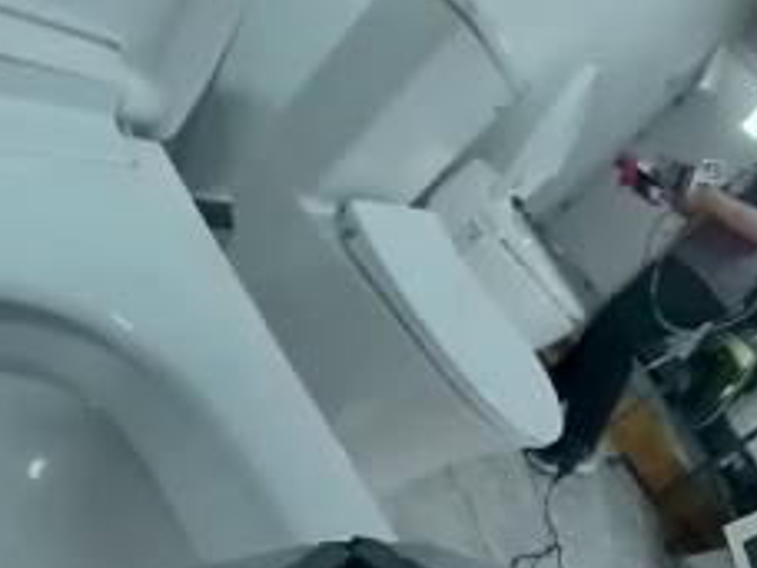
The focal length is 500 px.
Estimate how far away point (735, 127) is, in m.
3.627
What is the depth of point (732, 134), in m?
3.650
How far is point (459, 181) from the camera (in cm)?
166.9
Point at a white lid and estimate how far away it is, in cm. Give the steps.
Pixel: (403, 247)
Edge pixels: (368, 203), (547, 442)
Size in the image = √((547 - 368)² + (442 - 203)²) = 299 px
Real size ≈ 42.7 cm
Distance = focal length × real size / size in the image = 500 × 42.7 / 299 = 71.4 cm
